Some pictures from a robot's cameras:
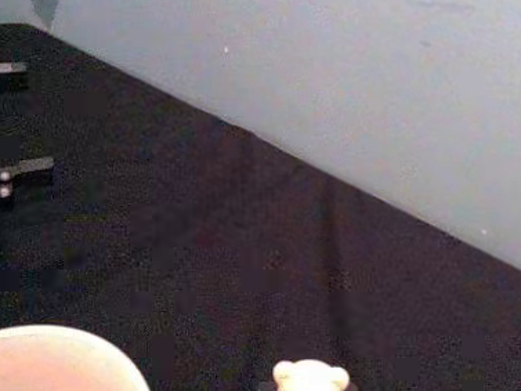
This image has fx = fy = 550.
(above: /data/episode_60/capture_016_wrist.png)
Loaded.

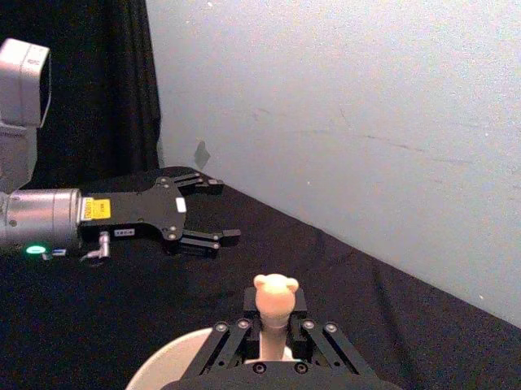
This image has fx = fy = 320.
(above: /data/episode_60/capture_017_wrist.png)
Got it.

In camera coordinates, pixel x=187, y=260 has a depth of 46.4 cm.
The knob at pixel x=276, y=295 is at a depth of 13.5 cm.
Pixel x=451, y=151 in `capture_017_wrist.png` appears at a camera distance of 38.5 cm.
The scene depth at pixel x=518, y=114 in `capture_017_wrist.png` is 33.0 cm.
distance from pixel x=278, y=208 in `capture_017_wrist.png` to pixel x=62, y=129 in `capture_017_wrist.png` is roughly 58.2 cm
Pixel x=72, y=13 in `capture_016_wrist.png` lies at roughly 69.3 cm from the camera.
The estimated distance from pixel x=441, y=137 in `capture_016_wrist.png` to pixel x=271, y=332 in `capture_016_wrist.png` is 19.9 cm.
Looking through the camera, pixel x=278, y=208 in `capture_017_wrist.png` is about 63.0 cm away.
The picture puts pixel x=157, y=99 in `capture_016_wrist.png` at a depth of 61.1 cm.
